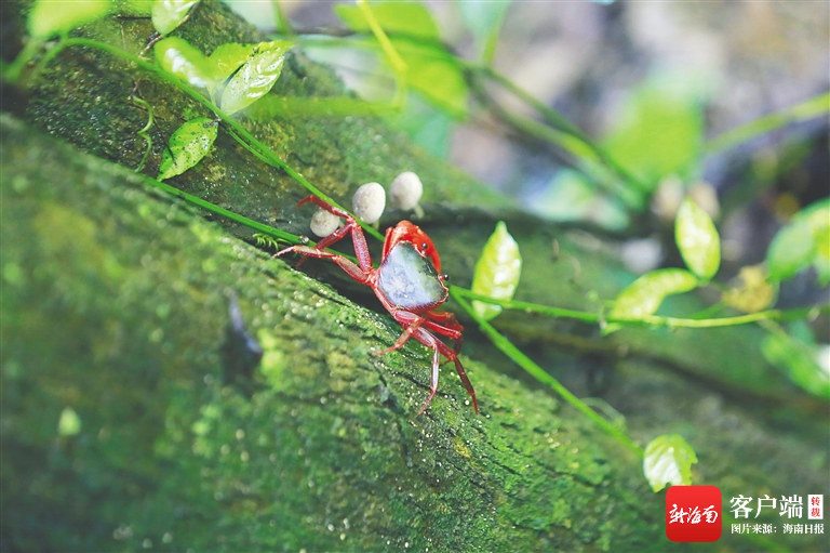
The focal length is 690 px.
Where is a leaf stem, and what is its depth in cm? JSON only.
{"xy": [543, 374], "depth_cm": 22.0}
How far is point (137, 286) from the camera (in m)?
0.132
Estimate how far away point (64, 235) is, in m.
0.128
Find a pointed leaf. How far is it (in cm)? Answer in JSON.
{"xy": [496, 272], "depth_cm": 19.9}
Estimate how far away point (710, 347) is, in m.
0.305
